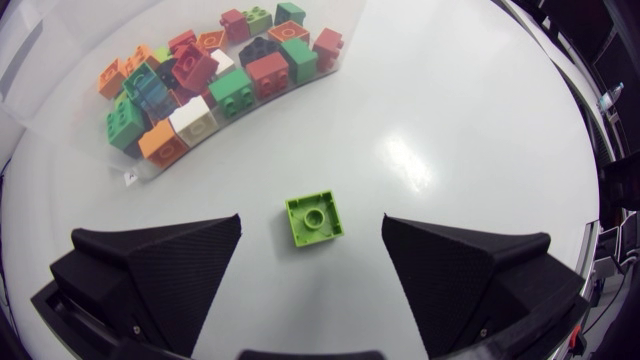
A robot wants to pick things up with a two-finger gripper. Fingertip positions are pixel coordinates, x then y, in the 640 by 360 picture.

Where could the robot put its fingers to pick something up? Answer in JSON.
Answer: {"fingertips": [[275, 230], [348, 211]]}

